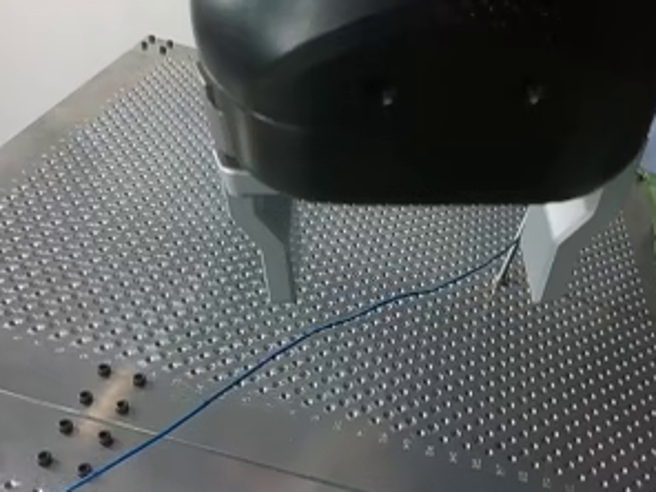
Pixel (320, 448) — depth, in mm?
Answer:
It's about 536 millimeters away.
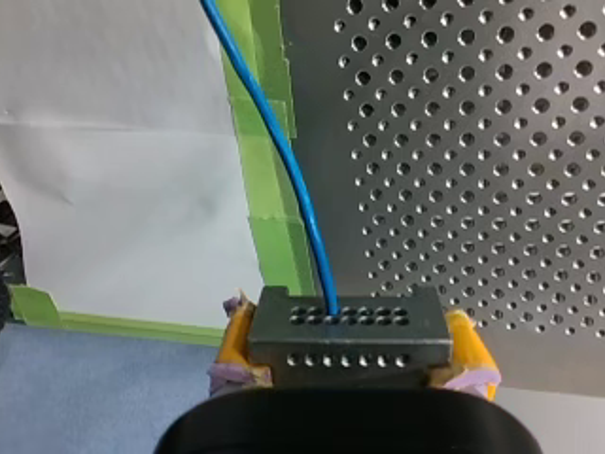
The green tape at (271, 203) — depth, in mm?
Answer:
It's about 414 millimeters away.
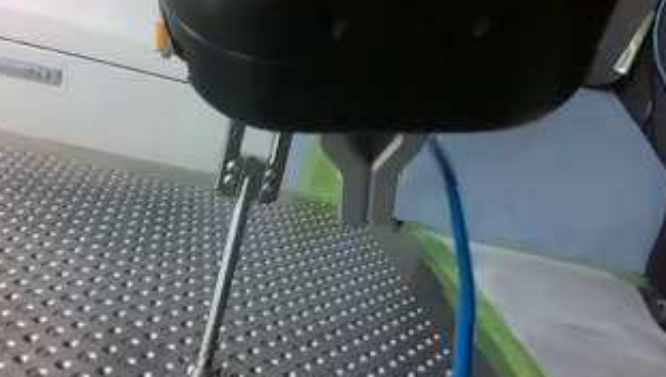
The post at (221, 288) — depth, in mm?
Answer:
It's about 333 millimeters away.
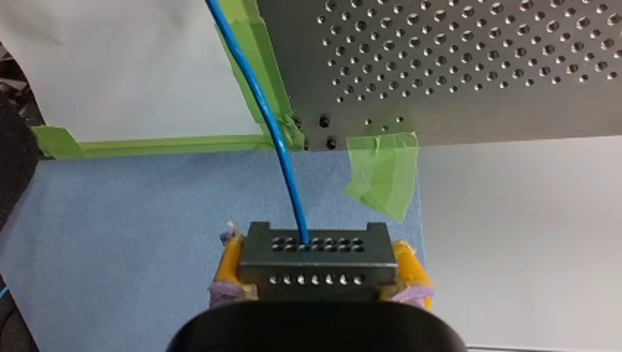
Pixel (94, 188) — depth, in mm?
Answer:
It's about 628 millimeters away.
